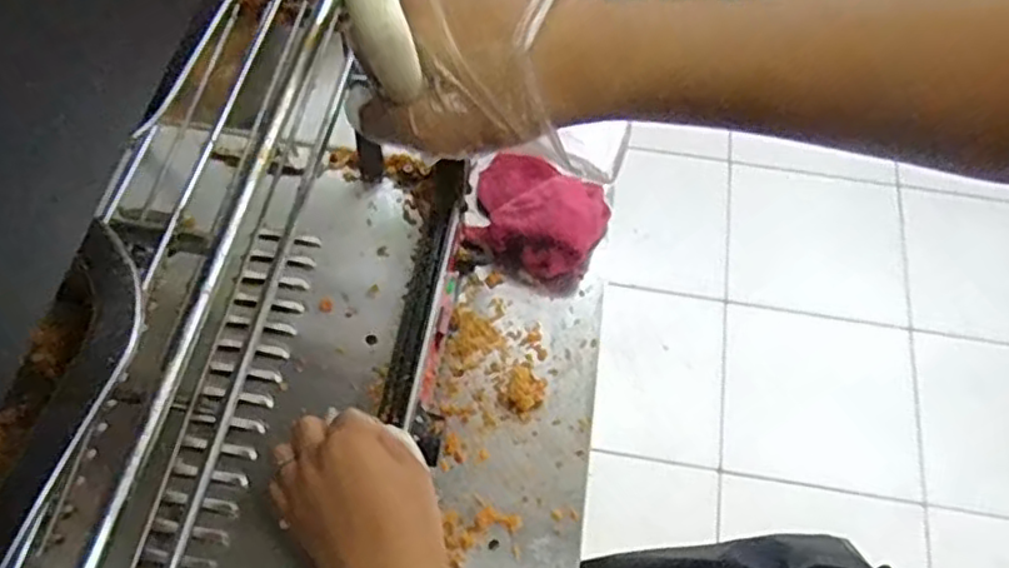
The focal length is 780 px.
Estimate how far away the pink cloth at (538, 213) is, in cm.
73.6
